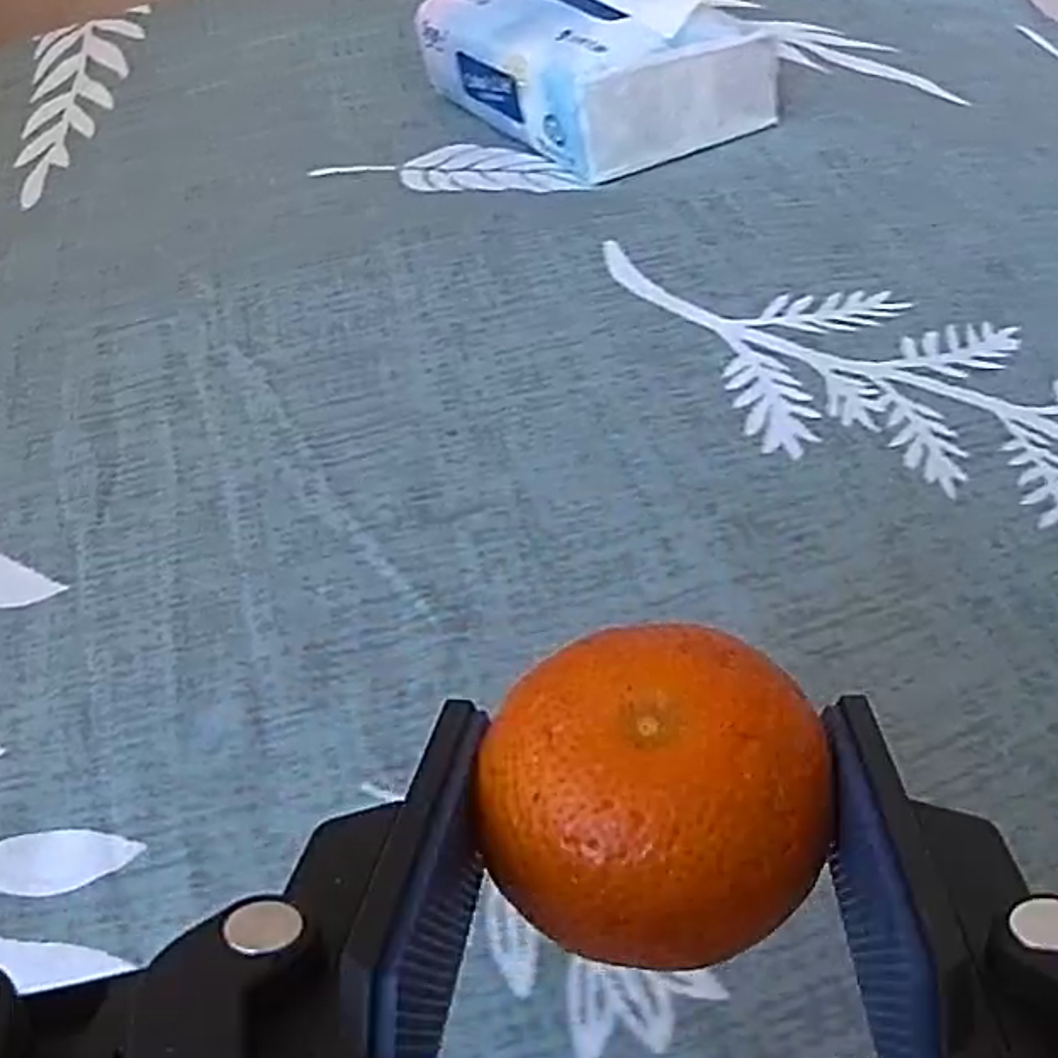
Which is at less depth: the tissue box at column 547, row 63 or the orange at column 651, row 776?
The orange.
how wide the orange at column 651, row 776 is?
~3.7 centimeters.
